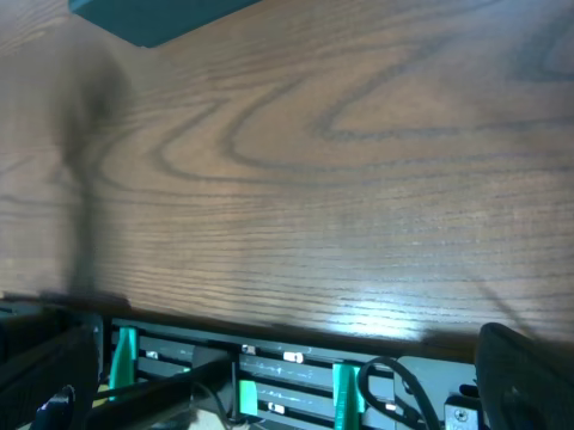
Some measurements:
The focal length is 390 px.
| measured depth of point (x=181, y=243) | 37.8 cm |
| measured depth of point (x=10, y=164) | 58.8 cm |
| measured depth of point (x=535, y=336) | 22.1 cm |
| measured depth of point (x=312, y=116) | 30.7 cm |
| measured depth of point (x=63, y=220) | 49.7 cm |
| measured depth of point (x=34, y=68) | 56.3 cm |
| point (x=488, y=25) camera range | 24.2 cm |
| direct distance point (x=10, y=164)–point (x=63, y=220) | 18.7 cm |
